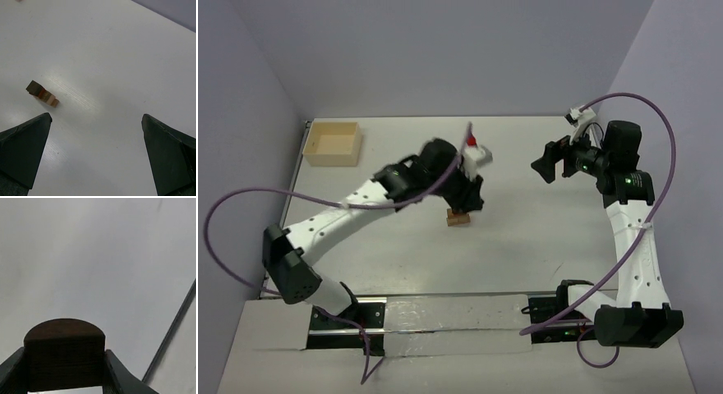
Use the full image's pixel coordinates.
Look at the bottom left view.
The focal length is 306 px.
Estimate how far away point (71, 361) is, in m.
0.134
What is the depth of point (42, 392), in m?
0.360
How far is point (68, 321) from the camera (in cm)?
14.2
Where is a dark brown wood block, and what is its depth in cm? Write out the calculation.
Position in the image: (64, 349)
Edge pixels: (24, 357), (104, 350)
Size in the image = sqrt((104 - 24)**2 + (357 - 350)**2) = 80 px
Physical size ~ 3.5 cm
Distance from the camera = focal length * physical size / size in the image = 306 * 3.5 / 80 = 13.4 cm
